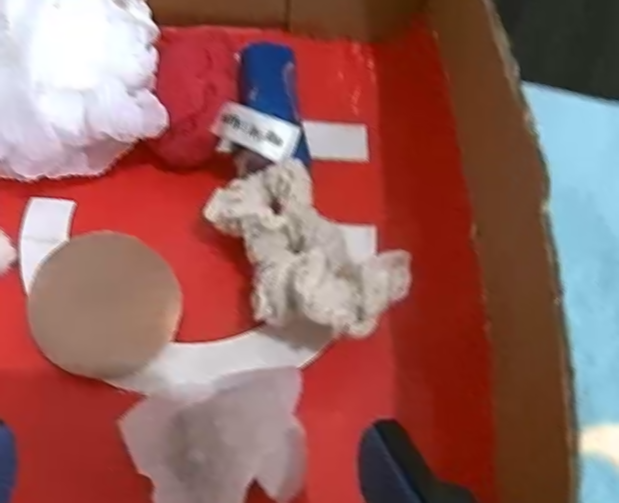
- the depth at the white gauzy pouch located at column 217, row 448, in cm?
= 15.0
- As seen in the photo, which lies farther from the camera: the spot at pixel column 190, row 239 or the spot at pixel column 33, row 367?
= spot at pixel column 190, row 239
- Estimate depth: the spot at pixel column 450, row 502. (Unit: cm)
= 8.5
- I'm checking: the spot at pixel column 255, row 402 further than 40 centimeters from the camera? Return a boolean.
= False
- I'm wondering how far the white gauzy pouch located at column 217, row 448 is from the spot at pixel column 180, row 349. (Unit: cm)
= 4.6
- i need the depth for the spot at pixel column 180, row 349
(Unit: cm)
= 18.6
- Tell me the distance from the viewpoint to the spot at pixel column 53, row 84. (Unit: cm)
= 17.4
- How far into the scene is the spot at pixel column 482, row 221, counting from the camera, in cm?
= 18.5
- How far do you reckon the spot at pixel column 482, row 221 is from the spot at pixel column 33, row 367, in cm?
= 15.9
